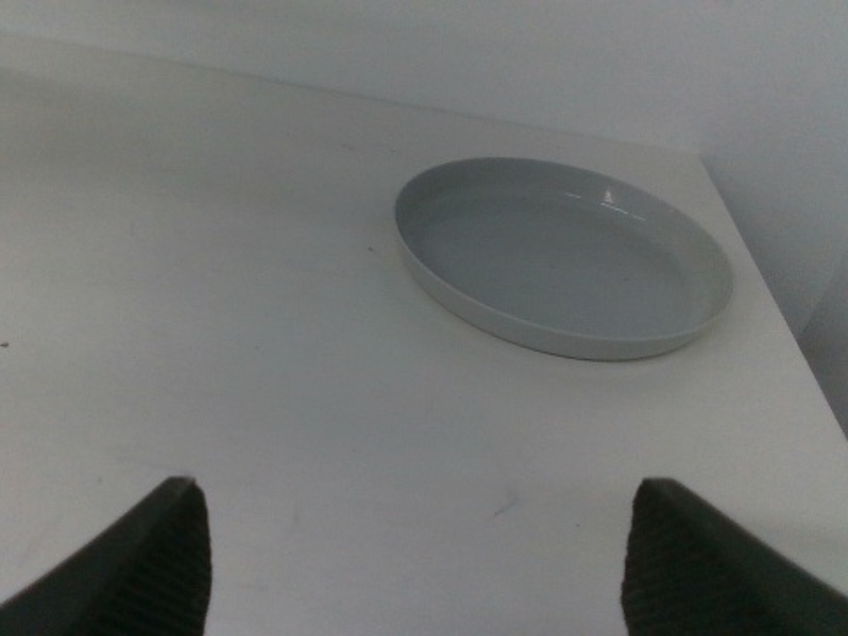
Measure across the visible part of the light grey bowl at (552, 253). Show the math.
True span ~ 17.9 cm
Edge pixels: (397, 223), (728, 297)
Apparent span = sqrt((728 - 397)**2 + (297 - 223)**2) = 339 px
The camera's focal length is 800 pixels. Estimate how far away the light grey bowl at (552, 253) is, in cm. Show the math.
Distance from the camera = focal length * true span / apparent span = 800 * 17.9 / 339 = 42.2 cm
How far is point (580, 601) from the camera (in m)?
0.267
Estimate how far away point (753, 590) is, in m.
0.085
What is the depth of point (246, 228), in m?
0.432
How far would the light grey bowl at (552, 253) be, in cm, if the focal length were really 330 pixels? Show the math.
Distance from the camera = focal length * true span / apparent span = 330 * 17.9 / 339 = 17.4 cm
